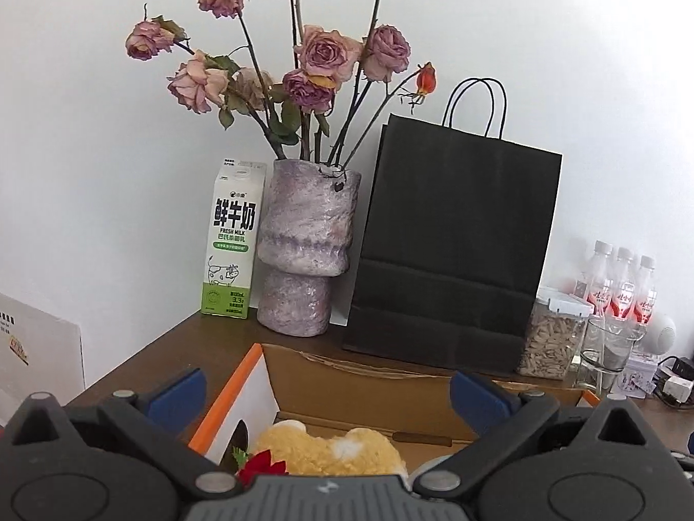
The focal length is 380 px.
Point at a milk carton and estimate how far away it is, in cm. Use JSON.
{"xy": [233, 240], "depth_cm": 53.8}
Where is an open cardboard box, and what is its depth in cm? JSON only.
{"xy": [363, 384], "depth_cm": 32.2}
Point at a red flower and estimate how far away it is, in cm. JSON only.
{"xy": [263, 461], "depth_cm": 18.4}
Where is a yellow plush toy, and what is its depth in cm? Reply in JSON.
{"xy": [328, 451], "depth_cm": 21.8}
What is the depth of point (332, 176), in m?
0.478
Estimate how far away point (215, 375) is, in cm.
39.3
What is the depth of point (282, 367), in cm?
32.3
